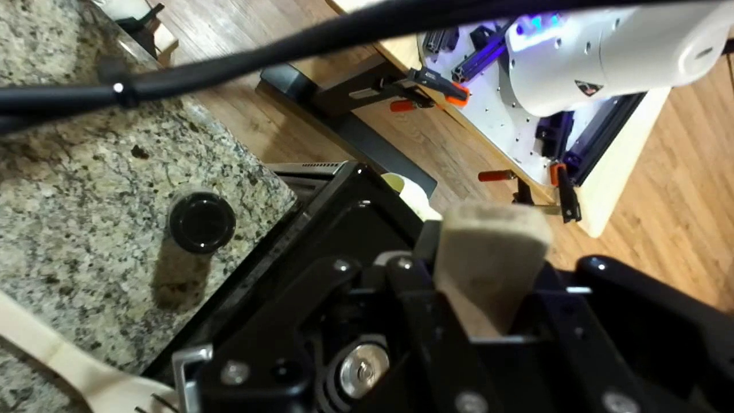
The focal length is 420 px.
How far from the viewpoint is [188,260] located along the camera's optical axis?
15.73 inches

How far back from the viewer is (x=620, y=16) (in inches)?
20.63

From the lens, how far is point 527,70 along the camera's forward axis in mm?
650

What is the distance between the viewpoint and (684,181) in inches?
95.94

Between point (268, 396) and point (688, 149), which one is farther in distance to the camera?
point (688, 149)

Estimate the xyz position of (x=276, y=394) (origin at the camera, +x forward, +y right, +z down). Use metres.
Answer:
(0.083, -0.018, 0.037)

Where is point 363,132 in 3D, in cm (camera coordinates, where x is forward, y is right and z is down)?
(140.4, -2.3, -25.0)

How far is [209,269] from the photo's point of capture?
1.337 feet

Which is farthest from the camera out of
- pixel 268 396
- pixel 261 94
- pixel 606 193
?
pixel 261 94

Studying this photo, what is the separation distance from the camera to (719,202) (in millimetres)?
2605

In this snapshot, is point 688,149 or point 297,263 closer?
point 297,263

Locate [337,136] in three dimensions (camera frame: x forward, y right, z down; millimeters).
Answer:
(1376, -107, -230)

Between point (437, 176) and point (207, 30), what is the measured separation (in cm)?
93.1

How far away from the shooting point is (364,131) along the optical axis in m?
1.407

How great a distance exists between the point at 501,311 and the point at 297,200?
351mm

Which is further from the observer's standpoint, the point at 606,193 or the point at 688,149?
the point at 688,149

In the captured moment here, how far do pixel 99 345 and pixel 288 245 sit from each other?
0.184 metres

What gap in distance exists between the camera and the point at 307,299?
0.108 meters

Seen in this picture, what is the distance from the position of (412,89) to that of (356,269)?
601 mm

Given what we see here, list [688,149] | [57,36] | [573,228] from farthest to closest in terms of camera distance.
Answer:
[688,149] → [573,228] → [57,36]

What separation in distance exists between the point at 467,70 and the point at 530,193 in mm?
308

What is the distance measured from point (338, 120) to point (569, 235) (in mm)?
1334

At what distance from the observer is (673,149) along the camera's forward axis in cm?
237.5
